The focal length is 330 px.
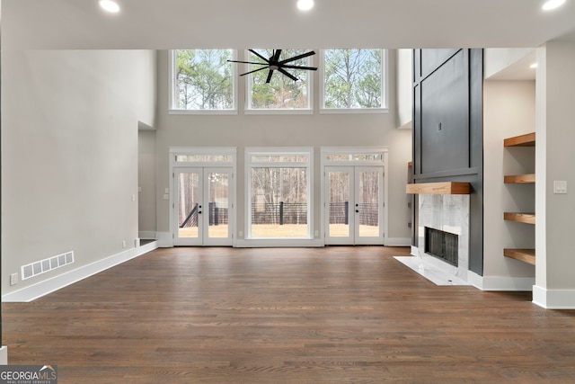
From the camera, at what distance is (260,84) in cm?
785

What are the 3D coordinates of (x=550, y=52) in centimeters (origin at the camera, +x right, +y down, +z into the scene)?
(269, -142, 337)

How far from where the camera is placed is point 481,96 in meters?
4.10

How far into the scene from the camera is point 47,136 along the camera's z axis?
13.5 feet

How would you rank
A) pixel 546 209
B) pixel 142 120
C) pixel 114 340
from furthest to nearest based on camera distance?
pixel 142 120 → pixel 546 209 → pixel 114 340

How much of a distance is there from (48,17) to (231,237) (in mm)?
5569

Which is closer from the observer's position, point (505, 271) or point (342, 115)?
point (505, 271)

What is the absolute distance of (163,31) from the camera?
314 centimetres

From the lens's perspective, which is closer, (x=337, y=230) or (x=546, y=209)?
(x=546, y=209)

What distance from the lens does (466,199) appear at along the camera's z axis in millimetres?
4434

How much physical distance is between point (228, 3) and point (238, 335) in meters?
2.73

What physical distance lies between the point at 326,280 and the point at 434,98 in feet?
11.0

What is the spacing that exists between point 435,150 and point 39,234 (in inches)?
222

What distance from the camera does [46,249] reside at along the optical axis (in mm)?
4090

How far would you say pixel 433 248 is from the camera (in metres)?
5.71

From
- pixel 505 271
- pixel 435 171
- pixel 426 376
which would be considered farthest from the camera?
pixel 435 171

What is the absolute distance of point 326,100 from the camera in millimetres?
7824

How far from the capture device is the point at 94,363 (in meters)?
2.31

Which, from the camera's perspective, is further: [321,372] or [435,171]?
[435,171]

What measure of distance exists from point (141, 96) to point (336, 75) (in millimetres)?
4405

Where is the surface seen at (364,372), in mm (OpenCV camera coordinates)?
(513, 1205, 2203)

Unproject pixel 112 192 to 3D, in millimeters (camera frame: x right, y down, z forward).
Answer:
(-2992, 15, 5652)

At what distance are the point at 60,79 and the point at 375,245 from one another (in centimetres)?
669
